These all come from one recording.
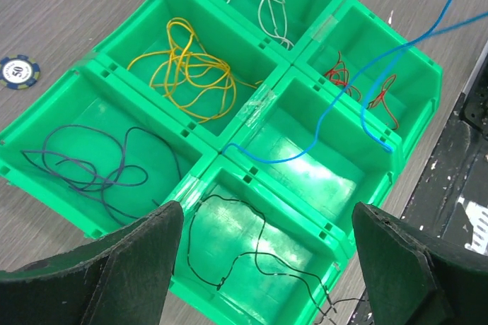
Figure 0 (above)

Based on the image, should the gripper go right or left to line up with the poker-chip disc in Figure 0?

left

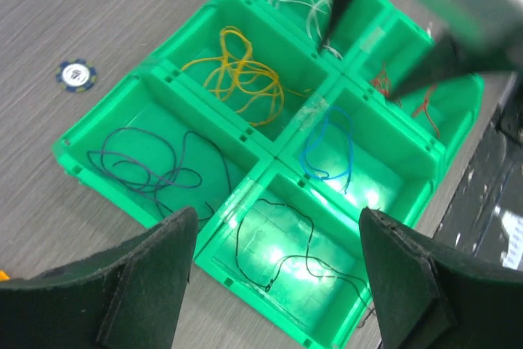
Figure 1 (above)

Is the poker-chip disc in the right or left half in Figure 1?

left

